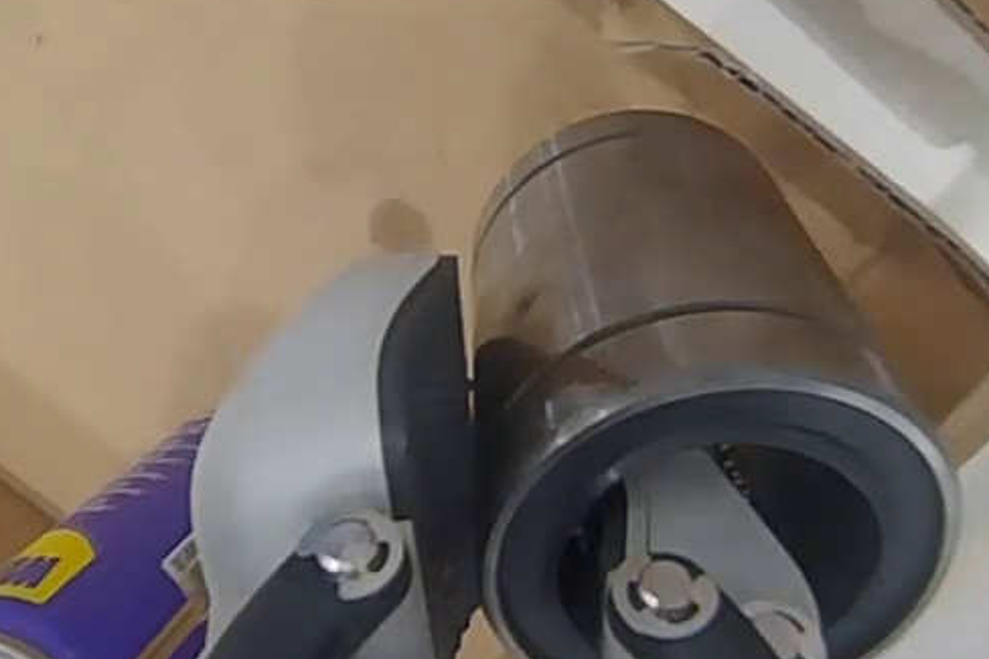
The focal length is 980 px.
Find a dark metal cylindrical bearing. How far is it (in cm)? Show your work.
Location: (659, 307)
Endpoints: (476, 408), (899, 389)
Size in the image = sqrt((899 - 476)**2 + (408 - 389)**2) = 423 px
True size ~ 4.8 cm
Distance from the camera = focal length * true size / size in the image = 980 * 4.8 / 423 = 11.1 cm
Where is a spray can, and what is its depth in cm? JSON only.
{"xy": [84, 633], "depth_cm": 16.6}
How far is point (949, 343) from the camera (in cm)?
14.8
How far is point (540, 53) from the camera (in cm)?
19.7
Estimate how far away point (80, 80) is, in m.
0.221
